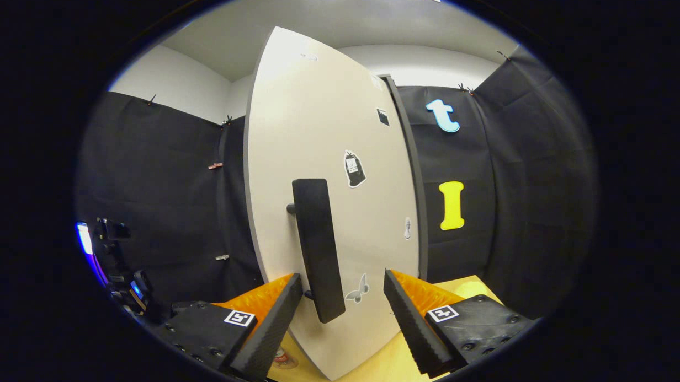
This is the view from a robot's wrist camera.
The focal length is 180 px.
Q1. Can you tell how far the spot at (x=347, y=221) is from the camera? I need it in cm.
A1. 19.7 cm

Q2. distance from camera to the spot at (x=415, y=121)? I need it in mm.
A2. 908 mm

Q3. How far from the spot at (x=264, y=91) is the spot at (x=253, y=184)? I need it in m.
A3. 0.107 m

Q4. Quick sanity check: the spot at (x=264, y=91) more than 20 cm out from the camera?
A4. No

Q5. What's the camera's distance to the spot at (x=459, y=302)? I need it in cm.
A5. 6.3 cm

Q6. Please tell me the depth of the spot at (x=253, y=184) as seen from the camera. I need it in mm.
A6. 124 mm

